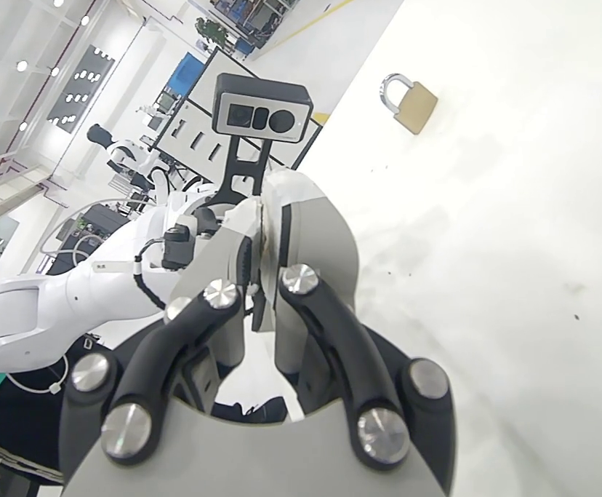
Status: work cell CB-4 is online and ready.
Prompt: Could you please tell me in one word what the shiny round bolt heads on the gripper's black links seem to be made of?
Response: Metal

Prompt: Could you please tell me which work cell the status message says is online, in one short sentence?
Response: The status message says that work cell CB-4 is online.

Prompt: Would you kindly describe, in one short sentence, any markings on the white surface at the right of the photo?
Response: The white surface has faint greyish smudges and a few small dark specks.

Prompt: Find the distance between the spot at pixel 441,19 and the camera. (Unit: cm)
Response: 43

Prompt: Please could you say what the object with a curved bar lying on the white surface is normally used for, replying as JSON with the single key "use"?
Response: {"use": "securing things such as doors, lockers or gates"}

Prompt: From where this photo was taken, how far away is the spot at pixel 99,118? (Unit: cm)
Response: 526

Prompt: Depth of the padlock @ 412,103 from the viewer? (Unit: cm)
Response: 36

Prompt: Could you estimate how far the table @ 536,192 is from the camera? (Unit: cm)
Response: 25

